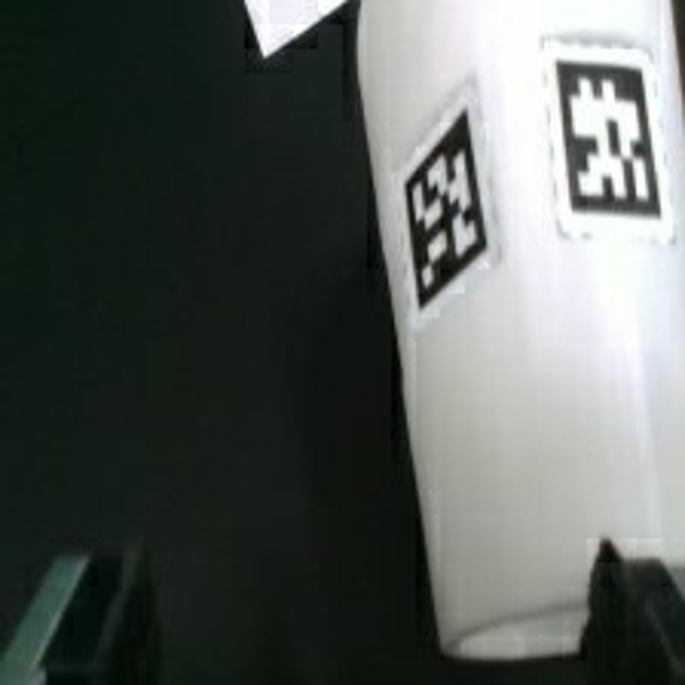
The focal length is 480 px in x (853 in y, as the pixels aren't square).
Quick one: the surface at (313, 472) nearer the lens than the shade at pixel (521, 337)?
no
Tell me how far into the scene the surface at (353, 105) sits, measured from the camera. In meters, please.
0.216 m
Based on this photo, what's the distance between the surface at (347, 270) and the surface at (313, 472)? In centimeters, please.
4.9 cm
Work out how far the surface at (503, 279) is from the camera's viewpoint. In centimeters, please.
10.1 cm
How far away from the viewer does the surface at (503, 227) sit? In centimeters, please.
10.3 cm
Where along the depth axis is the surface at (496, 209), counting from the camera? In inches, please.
4.1 in
